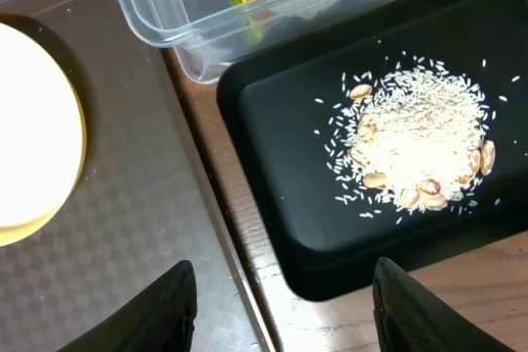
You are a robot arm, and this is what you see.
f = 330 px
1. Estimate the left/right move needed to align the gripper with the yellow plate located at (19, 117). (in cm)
left 22.3
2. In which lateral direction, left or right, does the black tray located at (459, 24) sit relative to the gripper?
right
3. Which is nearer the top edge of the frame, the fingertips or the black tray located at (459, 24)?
the black tray located at (459, 24)
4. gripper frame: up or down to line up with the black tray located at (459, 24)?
up
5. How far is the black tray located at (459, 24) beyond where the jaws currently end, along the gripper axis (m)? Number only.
0.218
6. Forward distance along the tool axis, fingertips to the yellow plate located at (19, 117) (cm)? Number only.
19.9
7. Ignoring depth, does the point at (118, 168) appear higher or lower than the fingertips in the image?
higher
